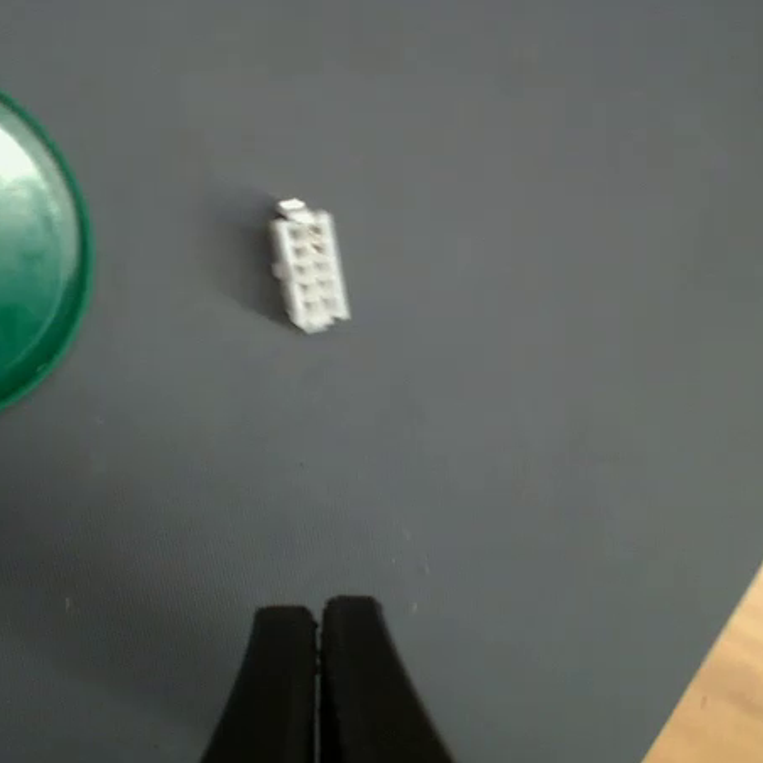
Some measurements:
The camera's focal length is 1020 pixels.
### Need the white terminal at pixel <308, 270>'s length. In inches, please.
Approximately 1.3 inches.

